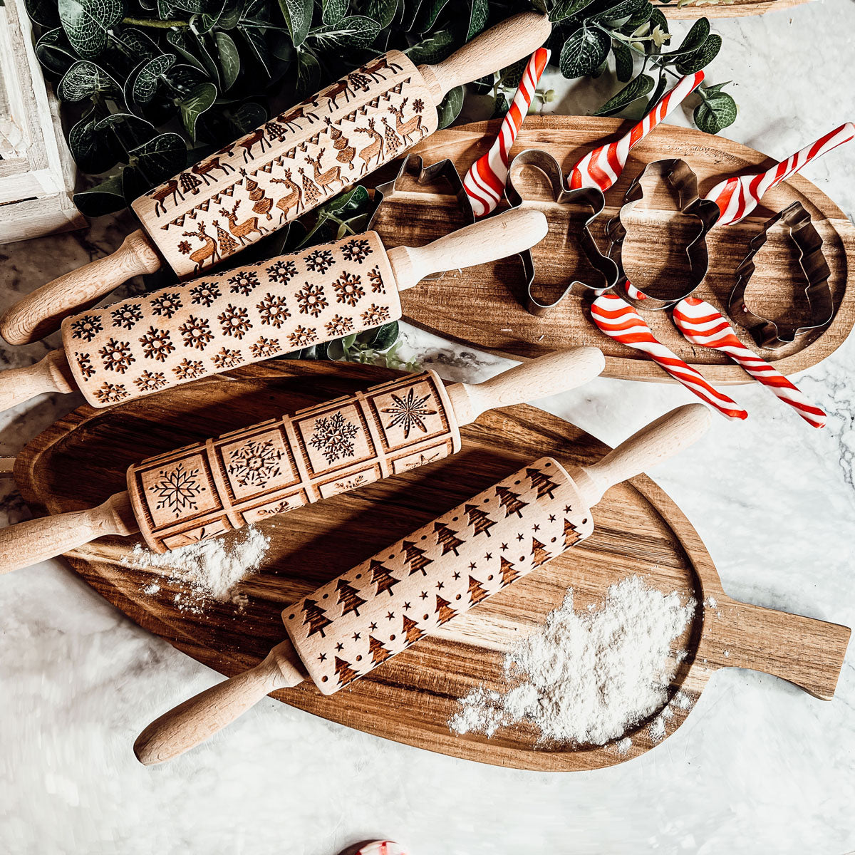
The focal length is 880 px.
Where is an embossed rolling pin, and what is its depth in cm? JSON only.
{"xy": [424, 578], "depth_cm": 43.6}
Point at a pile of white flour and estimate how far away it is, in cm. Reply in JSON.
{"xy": [587, 668], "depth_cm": 48.4}
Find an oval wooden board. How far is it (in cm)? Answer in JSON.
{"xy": [380, 522], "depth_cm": 47.8}
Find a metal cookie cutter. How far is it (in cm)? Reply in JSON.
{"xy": [585, 236], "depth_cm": 49.3}
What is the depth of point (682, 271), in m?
0.505
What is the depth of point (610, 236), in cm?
50.0
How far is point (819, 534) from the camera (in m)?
0.551
